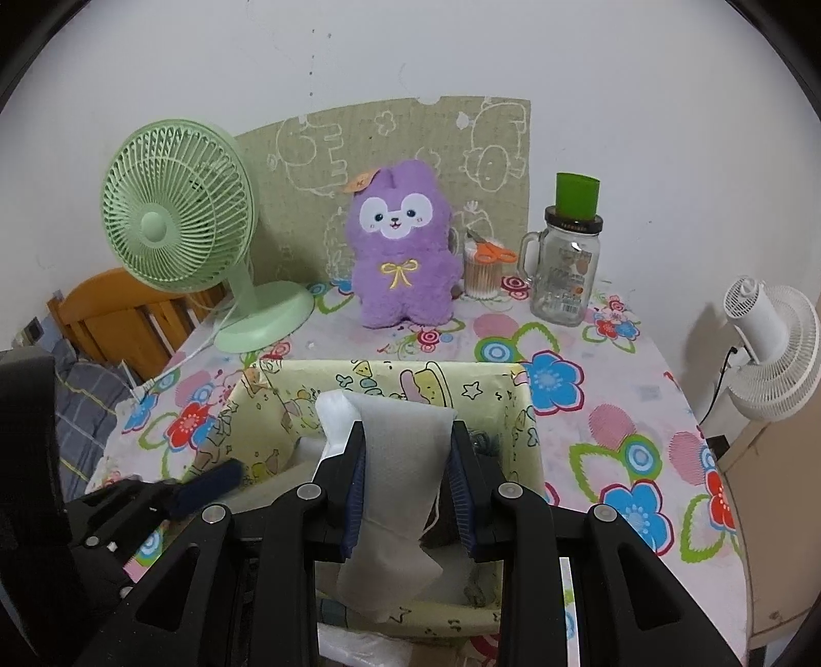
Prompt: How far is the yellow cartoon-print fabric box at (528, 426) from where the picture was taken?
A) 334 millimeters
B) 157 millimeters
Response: B

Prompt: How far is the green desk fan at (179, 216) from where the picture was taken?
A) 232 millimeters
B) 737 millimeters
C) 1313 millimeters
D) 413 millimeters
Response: A

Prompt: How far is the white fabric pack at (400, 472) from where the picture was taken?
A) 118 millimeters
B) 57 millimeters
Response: A

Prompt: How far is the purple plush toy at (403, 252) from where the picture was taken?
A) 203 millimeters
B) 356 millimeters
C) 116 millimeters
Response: B

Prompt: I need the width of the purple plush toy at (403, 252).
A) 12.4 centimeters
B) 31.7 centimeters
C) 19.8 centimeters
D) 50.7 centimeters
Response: A

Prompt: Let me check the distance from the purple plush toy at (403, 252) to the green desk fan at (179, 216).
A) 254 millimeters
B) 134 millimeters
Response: A

